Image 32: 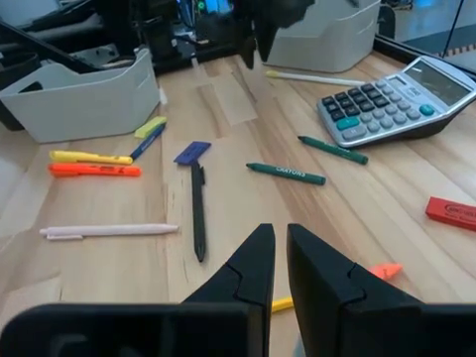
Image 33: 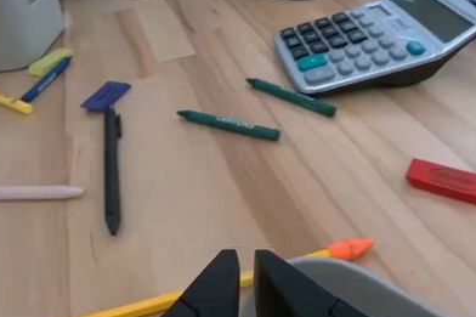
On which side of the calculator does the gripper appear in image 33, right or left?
left
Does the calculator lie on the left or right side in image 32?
right
